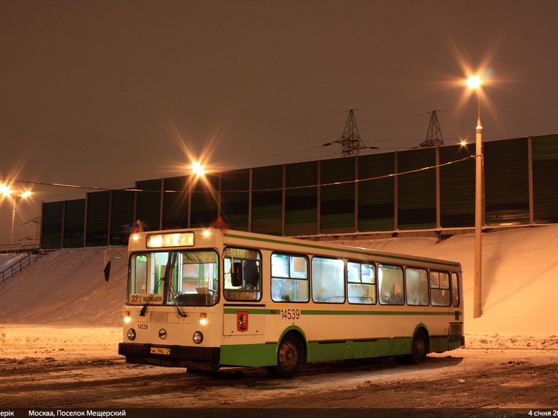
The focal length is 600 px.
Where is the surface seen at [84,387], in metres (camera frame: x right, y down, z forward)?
(-3.25, 2.99, 9.88)

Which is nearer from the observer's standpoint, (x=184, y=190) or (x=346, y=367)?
(x=346, y=367)

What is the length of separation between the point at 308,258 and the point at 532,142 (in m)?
26.7

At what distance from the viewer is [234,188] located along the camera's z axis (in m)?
46.7

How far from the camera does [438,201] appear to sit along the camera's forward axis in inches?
1467

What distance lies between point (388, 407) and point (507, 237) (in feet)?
90.0

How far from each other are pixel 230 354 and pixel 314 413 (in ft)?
9.71

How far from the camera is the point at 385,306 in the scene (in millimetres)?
14656

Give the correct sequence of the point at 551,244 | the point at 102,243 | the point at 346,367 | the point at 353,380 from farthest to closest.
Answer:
the point at 102,243, the point at 551,244, the point at 346,367, the point at 353,380

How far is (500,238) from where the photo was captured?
33.6 metres

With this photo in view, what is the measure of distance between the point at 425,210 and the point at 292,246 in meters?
27.2

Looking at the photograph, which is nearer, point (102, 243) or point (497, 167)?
point (497, 167)

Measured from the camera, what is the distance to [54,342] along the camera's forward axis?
795 inches

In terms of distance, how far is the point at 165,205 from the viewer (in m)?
50.3

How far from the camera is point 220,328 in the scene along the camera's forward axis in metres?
10.4

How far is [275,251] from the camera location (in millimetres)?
11641

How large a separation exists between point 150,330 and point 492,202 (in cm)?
2889

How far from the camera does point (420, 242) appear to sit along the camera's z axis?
118 feet

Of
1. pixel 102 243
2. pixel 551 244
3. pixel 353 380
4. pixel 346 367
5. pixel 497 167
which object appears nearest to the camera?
pixel 353 380

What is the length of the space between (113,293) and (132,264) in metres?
28.0

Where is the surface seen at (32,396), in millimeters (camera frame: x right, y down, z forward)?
(-3688, 2807, 8853)

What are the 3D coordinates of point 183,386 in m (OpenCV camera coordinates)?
(-1.71, 3.17, 10.61)

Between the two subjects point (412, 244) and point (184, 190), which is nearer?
point (412, 244)
